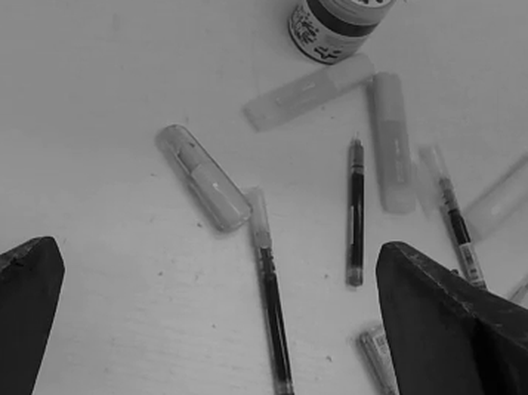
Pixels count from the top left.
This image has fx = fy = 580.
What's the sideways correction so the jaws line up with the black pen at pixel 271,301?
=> 0.027 m right
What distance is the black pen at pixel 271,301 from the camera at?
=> ~0.379 m
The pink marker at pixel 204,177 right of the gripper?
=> no
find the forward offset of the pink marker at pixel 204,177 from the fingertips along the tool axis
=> ~0.173 m
